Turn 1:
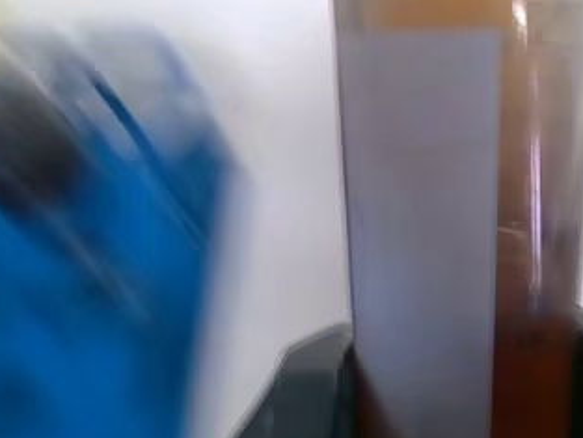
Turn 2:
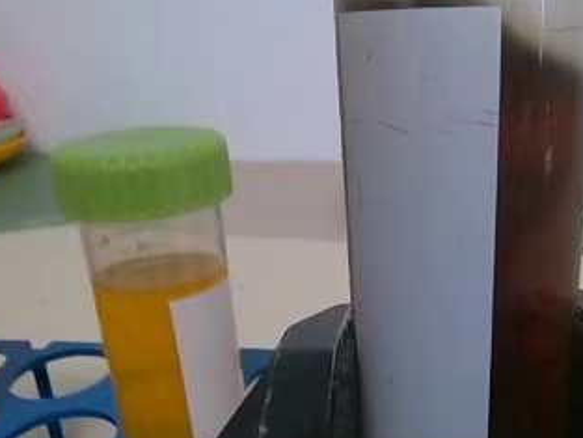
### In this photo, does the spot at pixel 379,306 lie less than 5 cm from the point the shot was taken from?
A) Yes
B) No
B

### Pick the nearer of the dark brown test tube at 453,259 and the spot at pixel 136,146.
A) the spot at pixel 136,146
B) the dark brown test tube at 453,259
B

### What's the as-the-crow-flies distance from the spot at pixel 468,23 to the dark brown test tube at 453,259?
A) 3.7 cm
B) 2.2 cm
B

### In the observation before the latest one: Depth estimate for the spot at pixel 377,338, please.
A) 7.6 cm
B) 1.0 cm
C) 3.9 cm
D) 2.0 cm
A

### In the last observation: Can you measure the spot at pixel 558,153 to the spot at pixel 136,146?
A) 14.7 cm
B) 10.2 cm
B

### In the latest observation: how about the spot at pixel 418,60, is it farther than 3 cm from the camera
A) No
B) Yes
B

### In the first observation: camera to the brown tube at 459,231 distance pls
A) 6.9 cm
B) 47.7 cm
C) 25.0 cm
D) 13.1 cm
A

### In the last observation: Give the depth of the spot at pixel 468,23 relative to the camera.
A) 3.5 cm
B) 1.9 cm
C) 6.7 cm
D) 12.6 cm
C

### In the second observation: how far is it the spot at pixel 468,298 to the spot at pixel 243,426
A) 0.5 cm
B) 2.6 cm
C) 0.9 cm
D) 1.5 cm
B

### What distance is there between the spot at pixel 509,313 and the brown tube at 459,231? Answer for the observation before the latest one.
1.0 cm

